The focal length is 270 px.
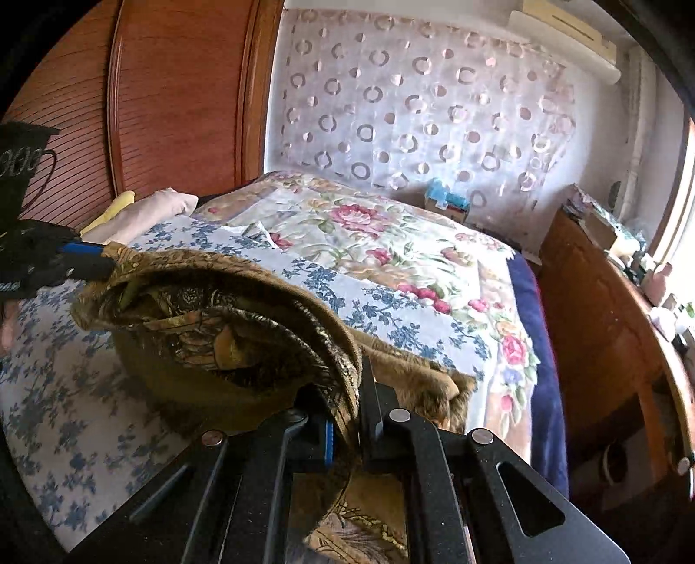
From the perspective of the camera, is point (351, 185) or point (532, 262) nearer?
point (532, 262)

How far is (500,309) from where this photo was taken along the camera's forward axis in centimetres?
85.6

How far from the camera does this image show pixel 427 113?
1467 millimetres

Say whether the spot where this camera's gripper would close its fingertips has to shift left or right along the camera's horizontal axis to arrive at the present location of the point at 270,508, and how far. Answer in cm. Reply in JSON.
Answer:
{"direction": "left", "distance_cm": 1.8}

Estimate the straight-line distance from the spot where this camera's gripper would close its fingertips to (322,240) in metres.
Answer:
0.910

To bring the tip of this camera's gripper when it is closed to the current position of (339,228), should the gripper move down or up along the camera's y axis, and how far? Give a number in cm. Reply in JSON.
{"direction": "up", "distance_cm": 31.7}

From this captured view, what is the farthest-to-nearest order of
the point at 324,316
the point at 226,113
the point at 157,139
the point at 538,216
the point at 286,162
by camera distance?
1. the point at 286,162
2. the point at 538,216
3. the point at 226,113
4. the point at 157,139
5. the point at 324,316

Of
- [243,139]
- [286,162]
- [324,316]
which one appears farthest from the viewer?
[286,162]

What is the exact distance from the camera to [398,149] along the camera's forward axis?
170.1 cm

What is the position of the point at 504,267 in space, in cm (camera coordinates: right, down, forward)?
(73.4, -13.4, 108.4)

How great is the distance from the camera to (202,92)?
27.85 inches

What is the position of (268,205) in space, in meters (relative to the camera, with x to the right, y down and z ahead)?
(-0.342, -0.401, 1.111)

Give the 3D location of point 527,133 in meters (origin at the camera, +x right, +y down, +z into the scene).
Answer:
(1.250, -1.113, 1.271)

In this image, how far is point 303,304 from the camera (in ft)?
0.329

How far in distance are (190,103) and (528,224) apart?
2215 mm

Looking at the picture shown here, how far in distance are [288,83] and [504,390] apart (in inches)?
90.47

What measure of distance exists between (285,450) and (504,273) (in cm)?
122.1

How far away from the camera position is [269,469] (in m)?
0.056

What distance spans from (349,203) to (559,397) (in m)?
1.242

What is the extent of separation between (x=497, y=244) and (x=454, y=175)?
0.741 m

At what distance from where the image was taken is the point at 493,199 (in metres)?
1.669

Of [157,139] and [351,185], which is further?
[351,185]

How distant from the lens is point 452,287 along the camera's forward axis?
0.903 metres

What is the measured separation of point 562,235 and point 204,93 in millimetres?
2214

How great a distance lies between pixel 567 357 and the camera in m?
1.055

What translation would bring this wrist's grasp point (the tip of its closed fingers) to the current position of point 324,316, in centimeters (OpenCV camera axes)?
(-0.9, -2.9, -2.9)
